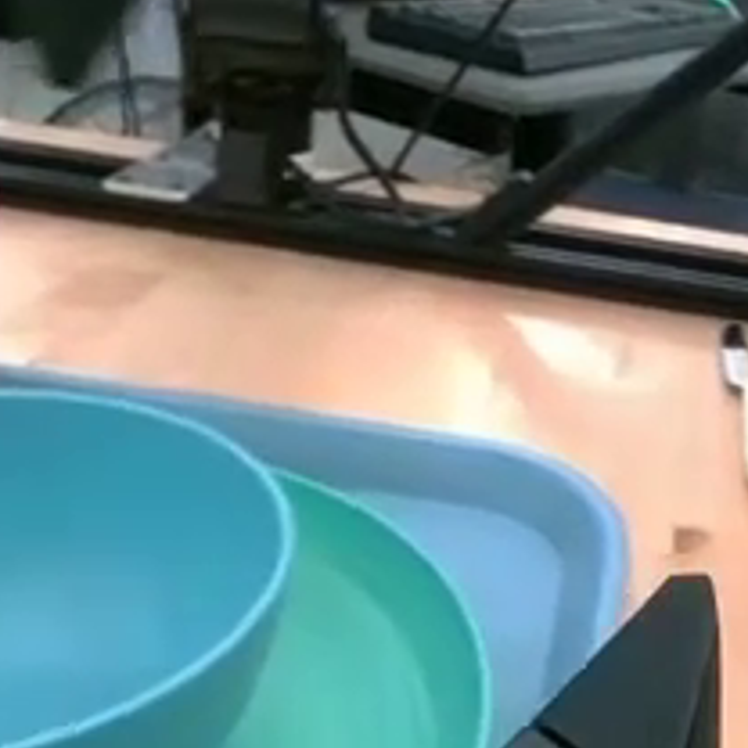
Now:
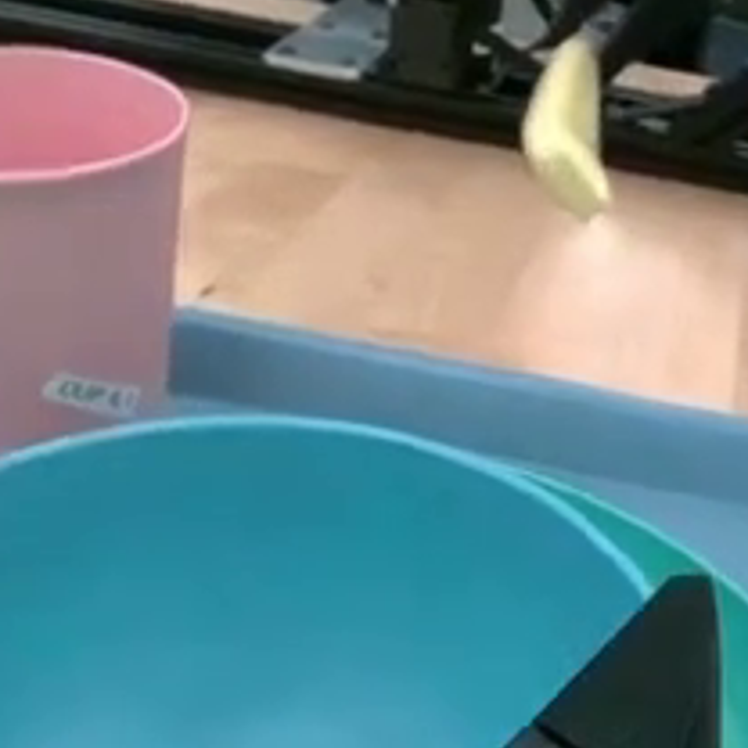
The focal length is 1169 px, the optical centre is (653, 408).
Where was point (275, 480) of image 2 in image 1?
[20, 432]
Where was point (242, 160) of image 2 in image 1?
[81, 264]
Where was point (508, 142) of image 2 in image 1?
[311, 247]
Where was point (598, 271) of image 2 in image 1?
[374, 343]
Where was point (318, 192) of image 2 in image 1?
[141, 287]
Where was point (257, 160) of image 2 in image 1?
[93, 264]
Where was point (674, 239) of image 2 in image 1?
[446, 319]
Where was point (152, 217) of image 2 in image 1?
out of view
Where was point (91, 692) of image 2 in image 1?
out of view
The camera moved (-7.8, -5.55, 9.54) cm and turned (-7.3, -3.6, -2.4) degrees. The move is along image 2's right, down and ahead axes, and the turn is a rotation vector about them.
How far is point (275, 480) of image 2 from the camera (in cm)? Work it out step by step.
In image 1: (20, 432)
Lens distortion: small
Without the rotation = (20, 432) rotated by (7.3, 3.6, 2.4) degrees = (111, 260)
Disparity in y = 260 - 480 = -220 px
Pixels from centre = 260 - 408 = -148 px
Depth = (focal length * move down - pixels from centre * move ahead) / disparity = (1169 * (-5.55) - (-148) * 9.54) / (-220) = (-6487.95 - (-1411.92)) / (-220) = -5076.03 / (-220) = 23.1 cm
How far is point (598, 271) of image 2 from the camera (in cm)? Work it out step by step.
In image 1: (374, 343)
Lens distortion: small
Without the rotation = (374, 343) rotated by (7.3, 3.6, 2.4) degrees = (453, 183)
Disparity in x = 453 - 598 = -145 px
Pixels from centre = 453 - 653 = -200 px
Depth = (focal length * move right - pixels from centre * move ahead) / disparity = (1169 * (-7.8) - (-200) * 9.54) / (-145) = (-9118.2 - (-1908)) / (-145) = -7210.2 / (-145) = 49.7 cm
